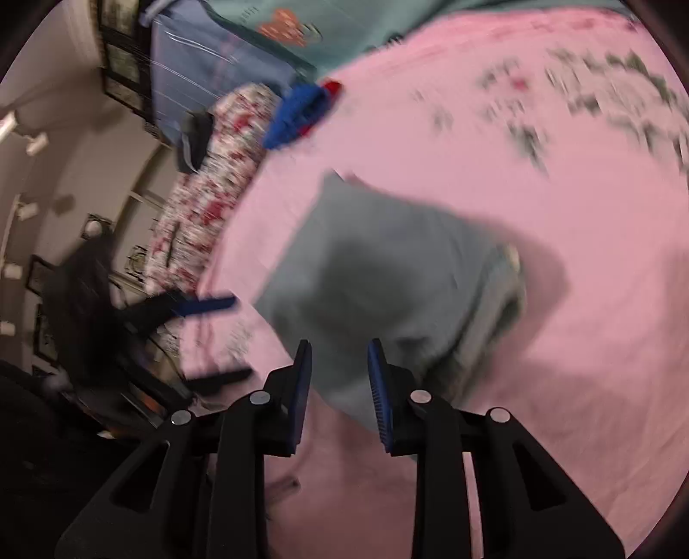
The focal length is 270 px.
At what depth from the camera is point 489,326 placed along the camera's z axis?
114 millimetres

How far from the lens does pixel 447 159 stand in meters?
0.209

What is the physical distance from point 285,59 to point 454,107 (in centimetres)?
57.6

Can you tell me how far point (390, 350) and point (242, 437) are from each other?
0.116 metres

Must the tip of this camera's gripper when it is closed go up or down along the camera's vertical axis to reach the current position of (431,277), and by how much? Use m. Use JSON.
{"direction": "up", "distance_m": 0.038}

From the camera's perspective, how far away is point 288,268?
0.286m

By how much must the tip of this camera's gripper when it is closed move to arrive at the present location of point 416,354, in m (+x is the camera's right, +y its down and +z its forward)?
(0.041, 0.005, 0.011)

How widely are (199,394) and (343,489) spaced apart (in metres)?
0.119

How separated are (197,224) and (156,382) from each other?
0.612 meters

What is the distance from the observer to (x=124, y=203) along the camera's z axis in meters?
1.767

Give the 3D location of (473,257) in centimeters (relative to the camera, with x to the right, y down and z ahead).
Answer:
(7.3, -1.2, 13.3)

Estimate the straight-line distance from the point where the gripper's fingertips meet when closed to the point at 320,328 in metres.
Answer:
0.089

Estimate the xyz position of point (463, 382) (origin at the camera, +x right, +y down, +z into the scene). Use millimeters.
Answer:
(64, 54, 121)

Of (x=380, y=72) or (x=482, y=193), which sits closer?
(x=482, y=193)

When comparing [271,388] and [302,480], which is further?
[302,480]

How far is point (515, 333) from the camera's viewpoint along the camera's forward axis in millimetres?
122

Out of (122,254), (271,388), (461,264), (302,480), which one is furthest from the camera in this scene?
(122,254)

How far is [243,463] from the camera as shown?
49 mm

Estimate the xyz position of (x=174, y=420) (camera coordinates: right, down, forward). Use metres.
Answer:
(-0.051, 0.043, 0.061)

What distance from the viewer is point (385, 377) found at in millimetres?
90

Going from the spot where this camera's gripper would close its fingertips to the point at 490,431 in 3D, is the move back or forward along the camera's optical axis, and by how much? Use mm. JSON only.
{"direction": "back", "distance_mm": 70}

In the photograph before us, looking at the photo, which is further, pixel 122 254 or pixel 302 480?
pixel 122 254

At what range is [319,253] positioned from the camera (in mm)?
257

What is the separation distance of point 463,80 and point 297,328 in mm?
336

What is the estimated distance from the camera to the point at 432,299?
0.152 m

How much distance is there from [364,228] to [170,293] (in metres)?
0.190

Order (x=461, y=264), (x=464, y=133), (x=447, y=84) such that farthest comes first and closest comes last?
(x=447, y=84)
(x=464, y=133)
(x=461, y=264)
